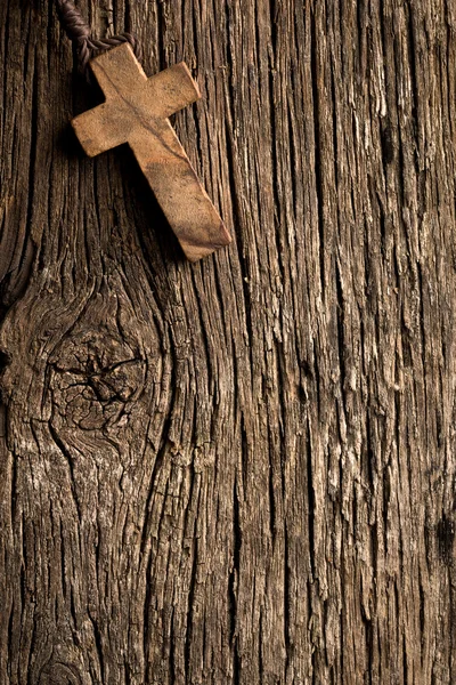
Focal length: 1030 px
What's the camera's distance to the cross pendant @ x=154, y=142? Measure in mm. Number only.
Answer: 203
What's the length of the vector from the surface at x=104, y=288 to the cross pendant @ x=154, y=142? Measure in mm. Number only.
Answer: 31
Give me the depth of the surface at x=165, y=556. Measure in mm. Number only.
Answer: 214
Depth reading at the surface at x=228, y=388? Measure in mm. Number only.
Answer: 215
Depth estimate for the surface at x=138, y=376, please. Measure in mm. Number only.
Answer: 210
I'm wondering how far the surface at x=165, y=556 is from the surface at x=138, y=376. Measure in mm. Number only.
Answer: 38
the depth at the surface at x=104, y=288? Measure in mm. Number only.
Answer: 210
